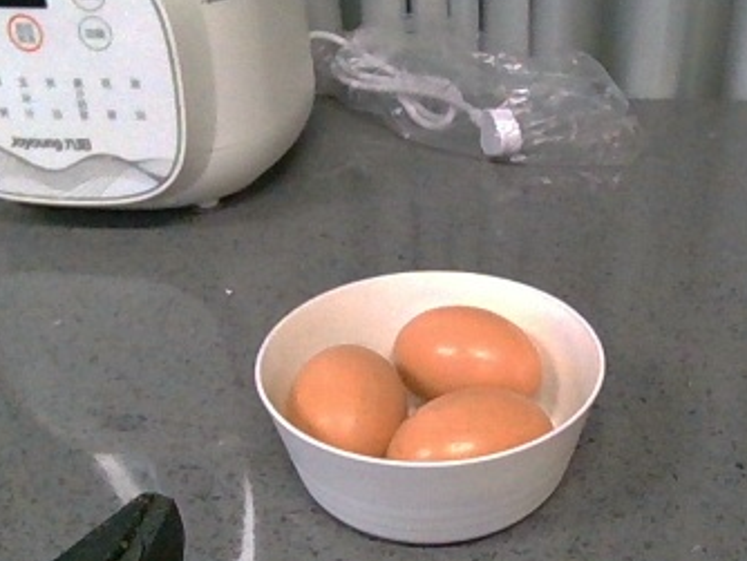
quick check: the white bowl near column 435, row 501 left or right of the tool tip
left
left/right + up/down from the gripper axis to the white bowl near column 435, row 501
1.4 centimetres left and 11.5 centimetres down
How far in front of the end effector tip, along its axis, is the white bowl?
13.2 centimetres
